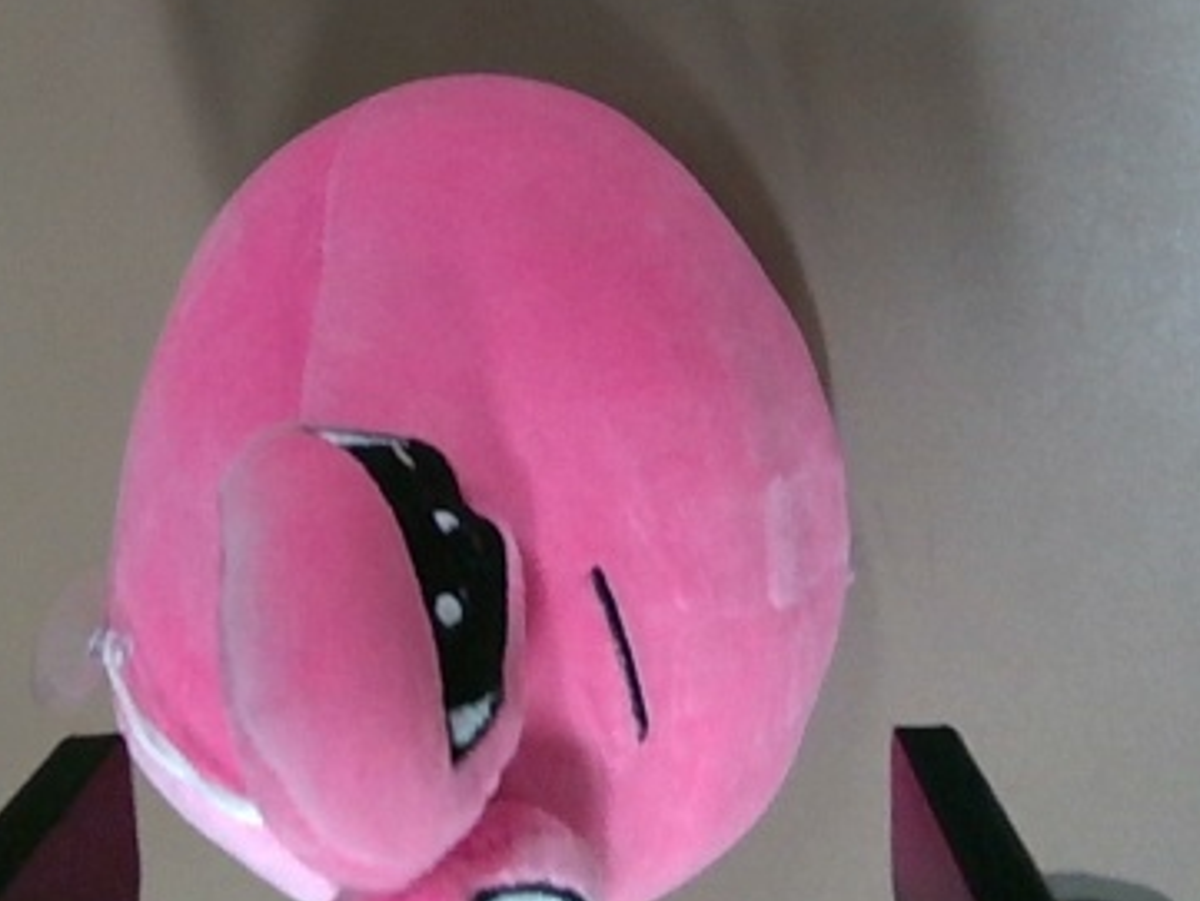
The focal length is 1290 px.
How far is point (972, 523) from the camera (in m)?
0.32
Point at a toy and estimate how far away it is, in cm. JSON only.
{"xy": [526, 350], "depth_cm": 22.3}
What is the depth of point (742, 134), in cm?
31.8
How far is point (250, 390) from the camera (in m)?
0.23
